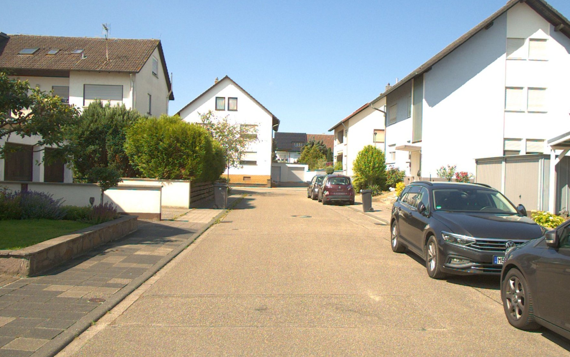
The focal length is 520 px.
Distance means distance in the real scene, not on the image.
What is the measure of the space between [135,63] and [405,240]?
27400 mm

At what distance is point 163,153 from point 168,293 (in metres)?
15.5

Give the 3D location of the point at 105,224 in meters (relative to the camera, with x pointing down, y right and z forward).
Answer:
(0.93, -3.85, 11.09)

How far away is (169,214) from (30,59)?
2120 cm

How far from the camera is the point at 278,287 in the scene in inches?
286

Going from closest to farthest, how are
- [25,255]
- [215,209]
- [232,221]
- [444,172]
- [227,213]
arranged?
[25,255] → [232,221] → [227,213] → [215,209] → [444,172]

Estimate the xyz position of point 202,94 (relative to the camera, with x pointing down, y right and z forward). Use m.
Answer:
(-8.67, -8.92, 56.05)

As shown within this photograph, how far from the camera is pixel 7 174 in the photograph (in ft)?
55.4

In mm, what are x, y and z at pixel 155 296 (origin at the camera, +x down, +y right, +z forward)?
(1421, -1632, 6578)

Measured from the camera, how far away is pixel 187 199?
21846mm

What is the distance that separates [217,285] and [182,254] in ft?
9.65

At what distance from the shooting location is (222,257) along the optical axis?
977cm

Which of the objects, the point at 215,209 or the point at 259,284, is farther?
the point at 215,209

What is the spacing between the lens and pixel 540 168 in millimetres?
17862

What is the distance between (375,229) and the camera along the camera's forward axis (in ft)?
52.3

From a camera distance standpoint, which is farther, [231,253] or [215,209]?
[215,209]

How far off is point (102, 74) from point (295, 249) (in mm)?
25958

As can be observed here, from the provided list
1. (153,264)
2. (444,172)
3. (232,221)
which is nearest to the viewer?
(153,264)

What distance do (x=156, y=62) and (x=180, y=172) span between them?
18.9 meters

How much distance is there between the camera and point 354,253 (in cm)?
1042

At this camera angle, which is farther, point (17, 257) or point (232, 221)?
point (232, 221)

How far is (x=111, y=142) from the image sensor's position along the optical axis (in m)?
22.8

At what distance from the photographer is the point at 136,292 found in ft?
22.4
